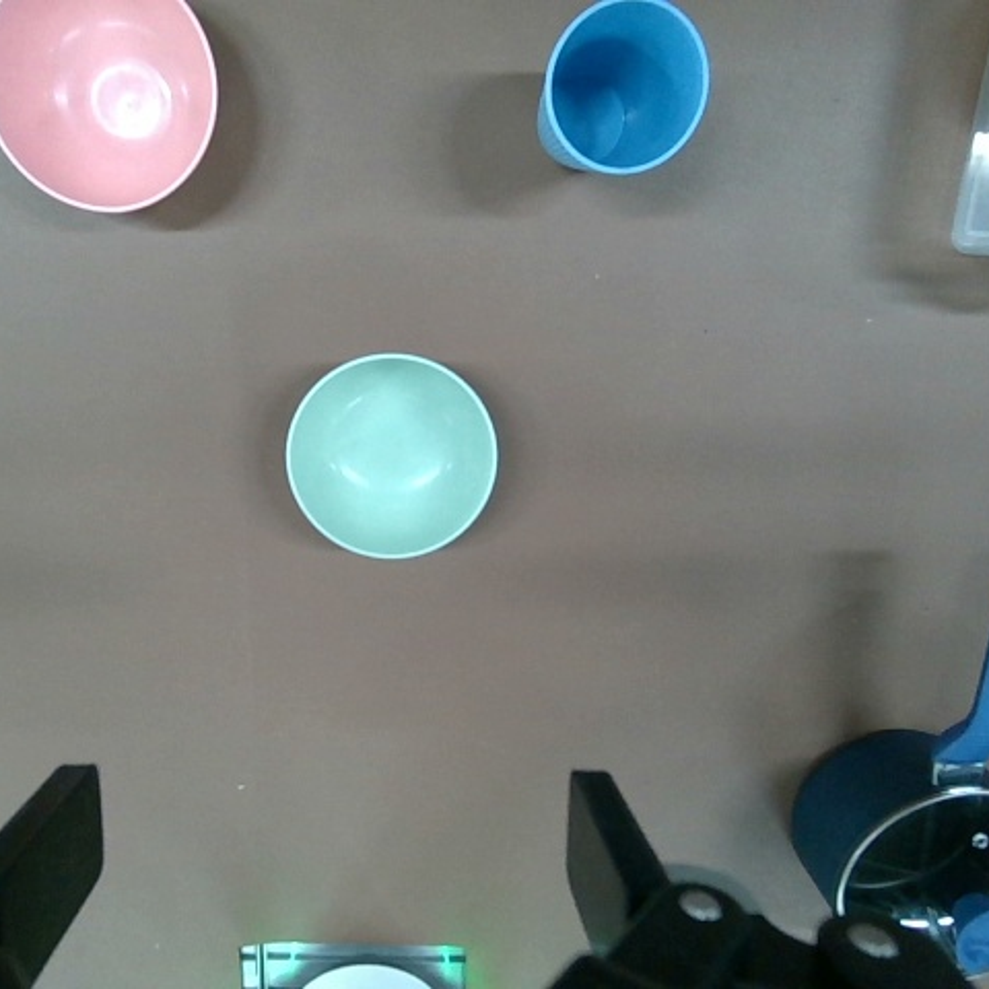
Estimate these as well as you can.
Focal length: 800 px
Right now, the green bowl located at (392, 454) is 41 centimetres from the gripper tips.
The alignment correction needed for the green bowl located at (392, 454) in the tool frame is 1 centimetre right and 4 centimetres up.
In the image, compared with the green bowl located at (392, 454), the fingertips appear lower.
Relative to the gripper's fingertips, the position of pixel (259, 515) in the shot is higher.
